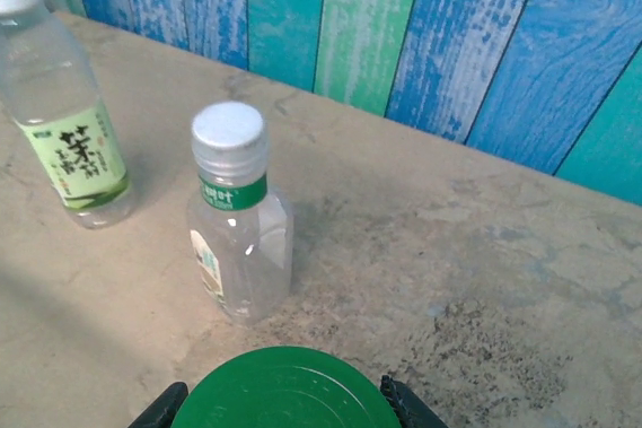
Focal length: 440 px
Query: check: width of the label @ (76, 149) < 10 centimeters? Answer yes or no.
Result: yes
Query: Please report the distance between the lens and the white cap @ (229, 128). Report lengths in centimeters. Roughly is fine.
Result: 23 centimeters
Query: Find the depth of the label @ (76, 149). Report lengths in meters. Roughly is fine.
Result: 0.32 meters
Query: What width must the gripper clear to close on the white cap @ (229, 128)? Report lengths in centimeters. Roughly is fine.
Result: 4 centimeters
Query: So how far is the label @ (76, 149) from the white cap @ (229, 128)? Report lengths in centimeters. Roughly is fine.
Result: 16 centimeters
